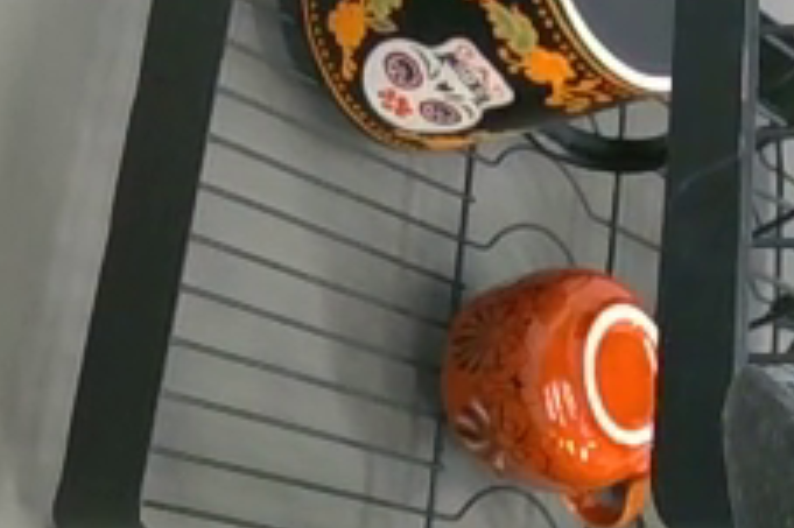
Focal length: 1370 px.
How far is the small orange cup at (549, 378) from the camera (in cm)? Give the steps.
Real size ≈ 7.6 cm
Edge pixels: (549, 274), (549, 487)
Size in the image = 487 - 274 = 213 px
Depth = focal length · real size / size in the image = 1370 · 7.6 / 213 = 48.9 cm
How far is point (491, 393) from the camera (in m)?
0.485
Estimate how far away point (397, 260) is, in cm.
51.2
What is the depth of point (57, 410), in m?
0.431
